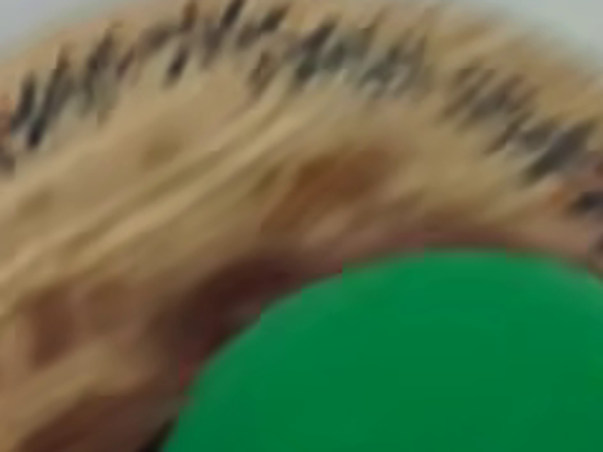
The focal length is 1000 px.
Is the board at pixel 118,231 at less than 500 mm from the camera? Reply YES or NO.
YES

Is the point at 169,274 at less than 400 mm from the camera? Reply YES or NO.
YES

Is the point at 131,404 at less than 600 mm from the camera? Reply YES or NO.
YES

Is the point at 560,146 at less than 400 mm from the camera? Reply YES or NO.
YES

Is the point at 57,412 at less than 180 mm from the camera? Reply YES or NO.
NO

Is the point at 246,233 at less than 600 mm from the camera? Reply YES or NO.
YES

